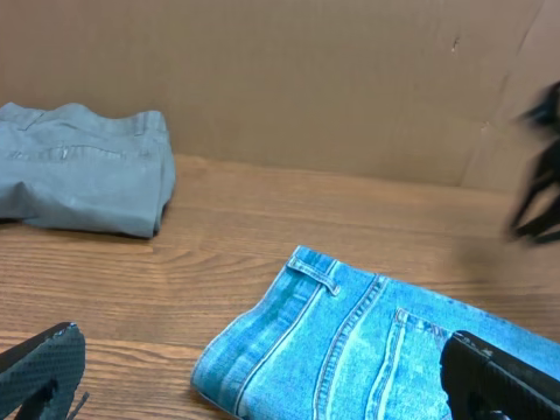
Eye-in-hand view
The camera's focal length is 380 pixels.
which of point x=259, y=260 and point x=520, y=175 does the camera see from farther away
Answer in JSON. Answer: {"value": "point x=520, y=175"}
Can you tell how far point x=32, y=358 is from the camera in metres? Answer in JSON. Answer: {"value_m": 0.073}
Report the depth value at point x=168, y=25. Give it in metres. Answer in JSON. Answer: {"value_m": 0.498}
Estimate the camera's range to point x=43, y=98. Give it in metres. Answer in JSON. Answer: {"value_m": 0.543}
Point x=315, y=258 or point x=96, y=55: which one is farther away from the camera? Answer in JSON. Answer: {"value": "point x=96, y=55"}
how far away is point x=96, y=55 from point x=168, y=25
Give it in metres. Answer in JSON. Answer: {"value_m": 0.112}
